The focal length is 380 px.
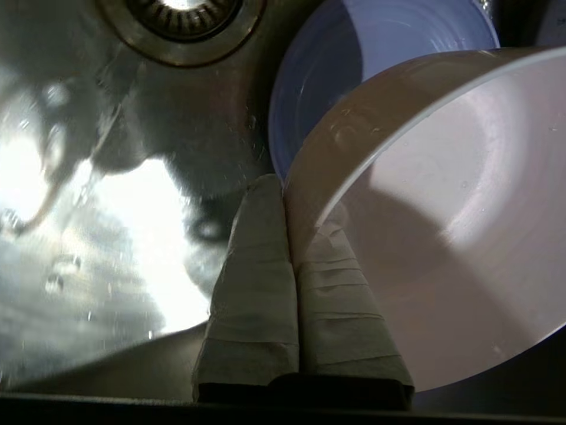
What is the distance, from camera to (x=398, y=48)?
12.65 inches

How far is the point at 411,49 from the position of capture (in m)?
0.324

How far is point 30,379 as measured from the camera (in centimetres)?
30.6

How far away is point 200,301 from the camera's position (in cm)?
34.8

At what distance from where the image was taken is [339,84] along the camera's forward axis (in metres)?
0.318

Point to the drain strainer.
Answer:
(182, 18)

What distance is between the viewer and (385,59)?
0.322 metres

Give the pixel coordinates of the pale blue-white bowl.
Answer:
[370,59]

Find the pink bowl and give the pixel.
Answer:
(458, 206)
